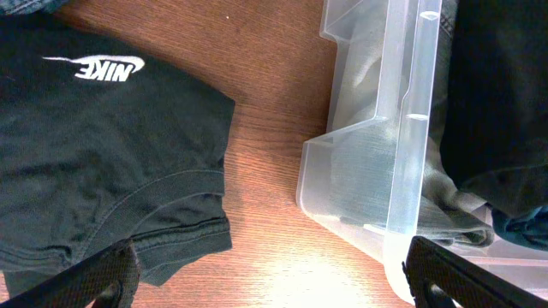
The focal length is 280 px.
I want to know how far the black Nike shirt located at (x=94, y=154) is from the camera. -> About 17.0 cm.
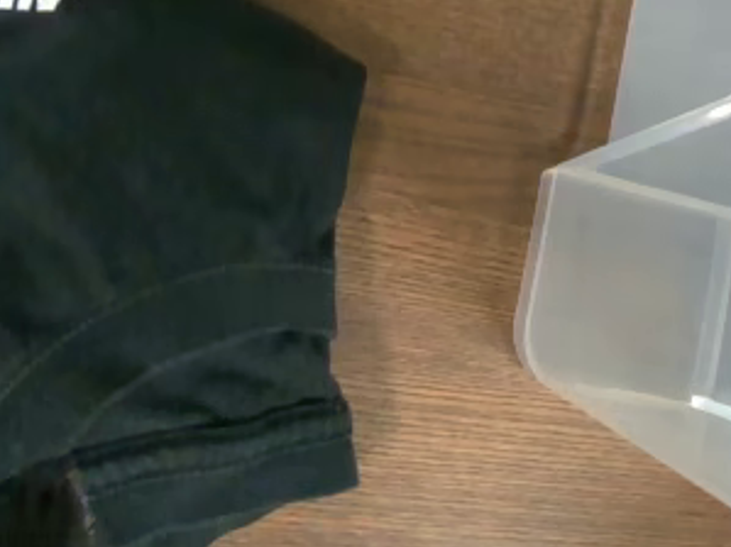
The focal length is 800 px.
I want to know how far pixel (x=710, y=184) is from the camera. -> About 25.5 cm.
